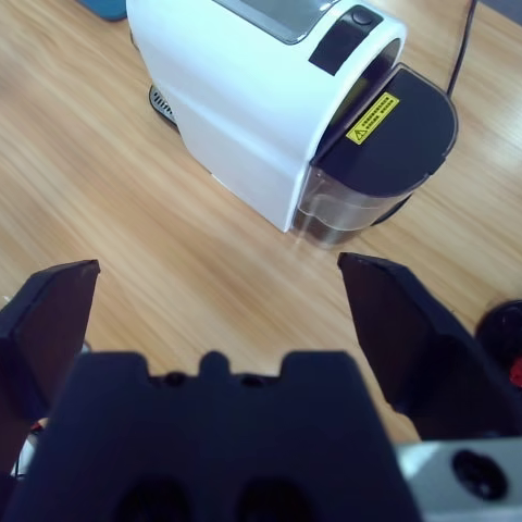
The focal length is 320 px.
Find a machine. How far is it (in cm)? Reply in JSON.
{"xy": [259, 98], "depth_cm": 22.5}
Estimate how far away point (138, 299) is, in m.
0.409
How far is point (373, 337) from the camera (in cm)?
10.0
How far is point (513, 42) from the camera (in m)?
0.398
